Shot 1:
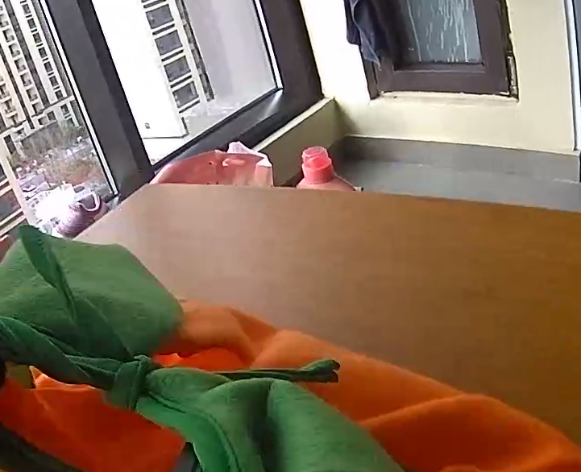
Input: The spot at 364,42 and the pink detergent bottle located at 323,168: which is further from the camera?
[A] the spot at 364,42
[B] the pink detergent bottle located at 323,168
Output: [A]
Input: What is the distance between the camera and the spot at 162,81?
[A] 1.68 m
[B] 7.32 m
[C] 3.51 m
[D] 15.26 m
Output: [A]
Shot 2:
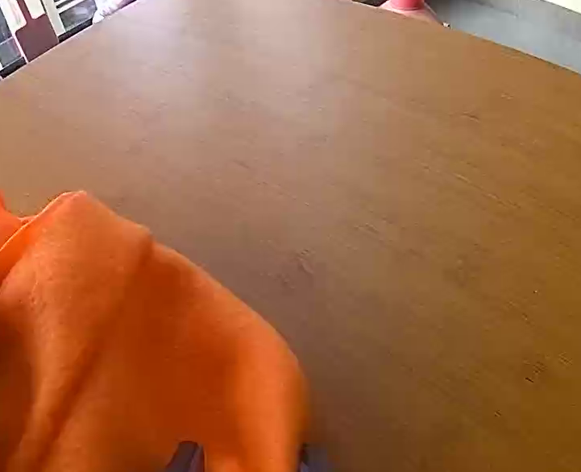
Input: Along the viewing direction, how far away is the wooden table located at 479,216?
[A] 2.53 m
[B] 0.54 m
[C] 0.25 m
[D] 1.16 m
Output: [C]
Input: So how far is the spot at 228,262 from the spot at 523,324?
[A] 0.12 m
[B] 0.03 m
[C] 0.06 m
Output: [A]
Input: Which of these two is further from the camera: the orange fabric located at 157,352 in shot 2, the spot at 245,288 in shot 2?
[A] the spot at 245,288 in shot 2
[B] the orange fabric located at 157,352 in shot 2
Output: [A]
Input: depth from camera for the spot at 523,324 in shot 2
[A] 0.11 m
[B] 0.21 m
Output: [B]
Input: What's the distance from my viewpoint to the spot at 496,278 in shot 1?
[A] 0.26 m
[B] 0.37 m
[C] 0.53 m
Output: [B]
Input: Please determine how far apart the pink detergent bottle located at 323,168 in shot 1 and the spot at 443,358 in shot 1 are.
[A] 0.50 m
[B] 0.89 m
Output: [B]
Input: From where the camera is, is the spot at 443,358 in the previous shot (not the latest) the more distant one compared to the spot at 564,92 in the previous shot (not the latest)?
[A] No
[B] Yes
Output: [A]
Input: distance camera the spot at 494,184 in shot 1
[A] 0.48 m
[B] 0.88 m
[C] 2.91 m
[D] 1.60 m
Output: [D]
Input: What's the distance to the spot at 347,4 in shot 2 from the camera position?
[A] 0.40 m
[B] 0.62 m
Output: [A]
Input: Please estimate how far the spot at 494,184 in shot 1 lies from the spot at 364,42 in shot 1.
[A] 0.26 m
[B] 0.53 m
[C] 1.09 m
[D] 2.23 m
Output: [B]
